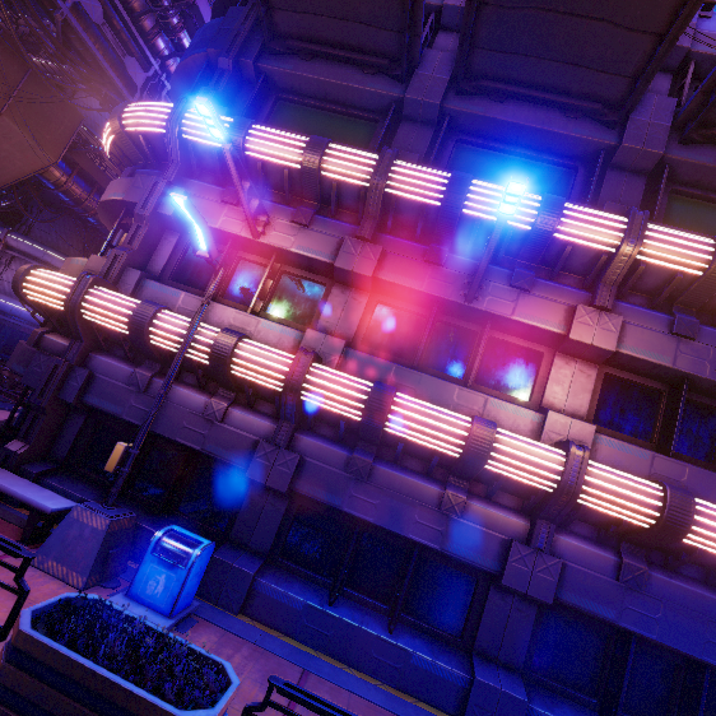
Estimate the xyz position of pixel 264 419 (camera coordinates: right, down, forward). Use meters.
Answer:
(-1.91, 1.26, 8.29)

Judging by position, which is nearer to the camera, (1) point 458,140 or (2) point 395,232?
(2) point 395,232

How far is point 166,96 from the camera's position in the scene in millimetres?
20307

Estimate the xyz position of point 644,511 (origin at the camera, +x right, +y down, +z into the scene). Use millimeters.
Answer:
(4565, 2451, 6529)

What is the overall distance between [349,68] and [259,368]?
8163 mm

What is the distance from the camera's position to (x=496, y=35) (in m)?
8.71

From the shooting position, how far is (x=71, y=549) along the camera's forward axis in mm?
6504

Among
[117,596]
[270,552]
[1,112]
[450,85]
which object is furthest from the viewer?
[1,112]

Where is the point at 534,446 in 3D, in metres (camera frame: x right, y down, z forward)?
(2.99, 1.50, 6.93)

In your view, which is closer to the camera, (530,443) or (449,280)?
(530,443)

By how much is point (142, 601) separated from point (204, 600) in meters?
1.36

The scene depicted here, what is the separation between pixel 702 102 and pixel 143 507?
14.3 m

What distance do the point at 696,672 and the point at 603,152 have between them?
10288mm

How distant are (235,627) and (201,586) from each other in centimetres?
105

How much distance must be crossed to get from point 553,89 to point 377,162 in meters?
4.57

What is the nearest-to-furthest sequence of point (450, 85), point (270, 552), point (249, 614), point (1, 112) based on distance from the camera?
point (249, 614)
point (270, 552)
point (450, 85)
point (1, 112)

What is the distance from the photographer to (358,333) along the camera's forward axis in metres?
9.12

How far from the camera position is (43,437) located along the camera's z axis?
8672 mm

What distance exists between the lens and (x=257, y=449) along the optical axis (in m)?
8.00

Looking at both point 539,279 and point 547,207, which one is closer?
point 547,207

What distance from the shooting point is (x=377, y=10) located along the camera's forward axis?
913cm

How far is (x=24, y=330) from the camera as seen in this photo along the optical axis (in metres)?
31.8

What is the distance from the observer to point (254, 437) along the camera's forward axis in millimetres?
8196
